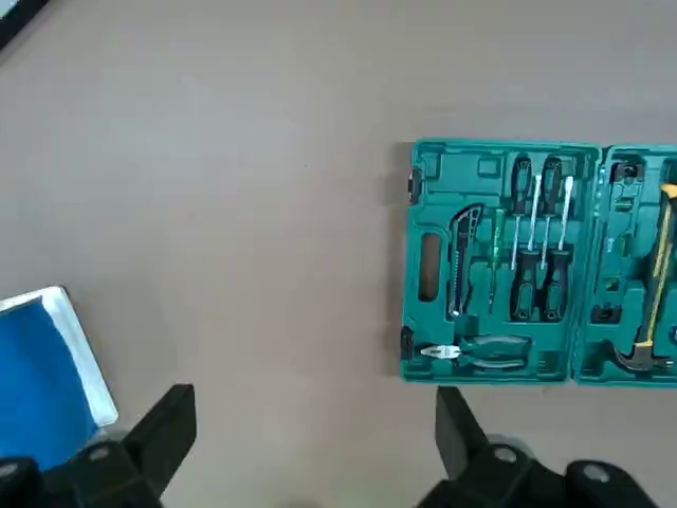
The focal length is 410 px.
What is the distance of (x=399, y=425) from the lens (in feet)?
2.19

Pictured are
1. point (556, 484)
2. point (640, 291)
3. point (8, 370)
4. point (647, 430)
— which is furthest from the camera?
point (647, 430)

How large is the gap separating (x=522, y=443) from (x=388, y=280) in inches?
14.09

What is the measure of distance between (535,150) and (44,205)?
0.71 meters

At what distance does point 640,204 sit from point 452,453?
601 millimetres

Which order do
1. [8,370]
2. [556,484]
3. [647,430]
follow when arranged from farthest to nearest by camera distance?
[647,430], [8,370], [556,484]

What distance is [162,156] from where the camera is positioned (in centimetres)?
58.5

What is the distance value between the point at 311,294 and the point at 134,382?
0.32 m

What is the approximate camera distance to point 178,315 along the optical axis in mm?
633

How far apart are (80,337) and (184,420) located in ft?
2.00

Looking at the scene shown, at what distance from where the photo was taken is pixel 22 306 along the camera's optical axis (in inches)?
22.39

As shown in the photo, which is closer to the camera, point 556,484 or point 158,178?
point 556,484

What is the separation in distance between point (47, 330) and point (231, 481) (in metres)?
0.38

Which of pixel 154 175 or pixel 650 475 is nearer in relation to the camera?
pixel 154 175

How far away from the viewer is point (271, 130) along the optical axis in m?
0.58

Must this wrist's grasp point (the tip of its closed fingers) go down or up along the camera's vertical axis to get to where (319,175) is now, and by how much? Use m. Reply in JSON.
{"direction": "up", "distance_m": 0.172}

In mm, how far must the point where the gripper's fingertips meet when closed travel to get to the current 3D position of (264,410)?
554

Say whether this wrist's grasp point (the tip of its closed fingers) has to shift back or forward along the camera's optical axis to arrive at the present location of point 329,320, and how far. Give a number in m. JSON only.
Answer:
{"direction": "forward", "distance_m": 0.476}

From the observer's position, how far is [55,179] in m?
0.59

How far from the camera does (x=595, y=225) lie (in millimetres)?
566

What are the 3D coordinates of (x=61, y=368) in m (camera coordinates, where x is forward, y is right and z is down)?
(0.597, -0.409, 0.160)

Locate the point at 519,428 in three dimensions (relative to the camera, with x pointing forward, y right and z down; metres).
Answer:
(0.666, 0.294, 0.275)

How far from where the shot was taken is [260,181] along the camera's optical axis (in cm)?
59.1

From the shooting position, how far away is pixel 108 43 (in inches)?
21.91

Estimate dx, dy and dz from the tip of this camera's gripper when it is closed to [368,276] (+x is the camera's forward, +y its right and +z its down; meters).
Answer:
(0.463, 0.051, -0.025)

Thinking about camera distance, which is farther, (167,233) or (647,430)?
(647,430)

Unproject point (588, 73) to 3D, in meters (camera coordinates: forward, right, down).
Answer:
(0.558, 0.341, -0.256)
